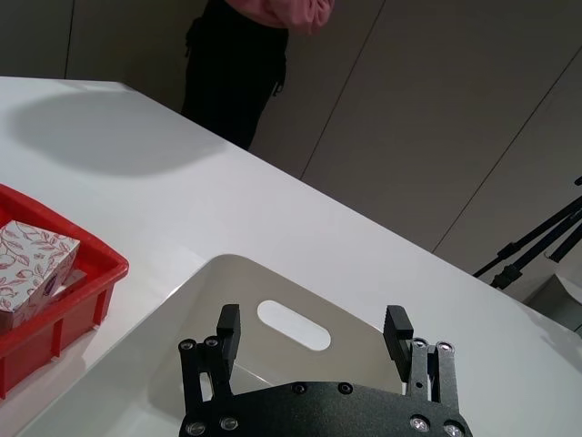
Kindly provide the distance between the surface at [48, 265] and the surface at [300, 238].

Approximately 0.44 meters

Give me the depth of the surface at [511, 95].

Approximately 1.59 meters

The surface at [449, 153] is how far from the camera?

Approximately 1.77 meters

